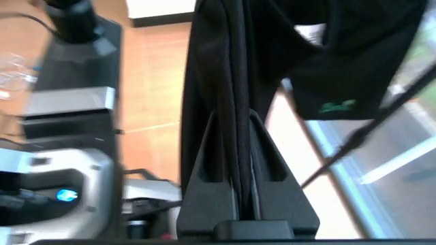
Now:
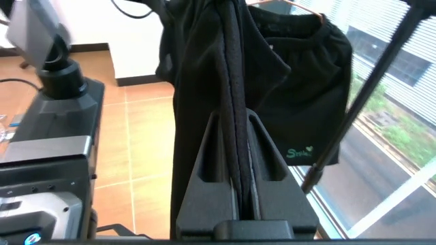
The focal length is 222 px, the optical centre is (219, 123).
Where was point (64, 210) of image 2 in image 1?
[94, 168]
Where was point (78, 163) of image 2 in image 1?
[102, 118]
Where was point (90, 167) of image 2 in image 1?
[114, 120]
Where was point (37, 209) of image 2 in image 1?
[67, 166]
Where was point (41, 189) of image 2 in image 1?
[69, 144]
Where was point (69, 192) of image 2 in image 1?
[97, 149]
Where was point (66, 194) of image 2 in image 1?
[94, 151]
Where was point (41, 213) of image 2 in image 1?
[72, 170]
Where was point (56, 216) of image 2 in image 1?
[86, 174]
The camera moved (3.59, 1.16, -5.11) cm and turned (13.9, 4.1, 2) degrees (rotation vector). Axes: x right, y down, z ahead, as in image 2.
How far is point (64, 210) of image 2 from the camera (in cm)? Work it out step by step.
Match in image 1: (94, 168)
Lens distortion: small
Without the rotation = (94, 168) rotated by (-13.9, -4.1, -2) degrees = (62, 237)
Parallax in y = 237 - 210 = 27 px
Pixels from centre = 237 - 123 = 114 px
Depth = (focal length × move down - pixels from centre × move ahead) / parallax = (222 × 1.16 - 114 × (-5.11)) / 27 = (257.52 - (-582.54)) / 27 = 840.06 / 27 = 31.1 cm
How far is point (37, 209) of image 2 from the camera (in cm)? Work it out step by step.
Match in image 1: (67, 166)
Lens distortion: too large to triangulate
Estimated depth ≈ 31.7 cm
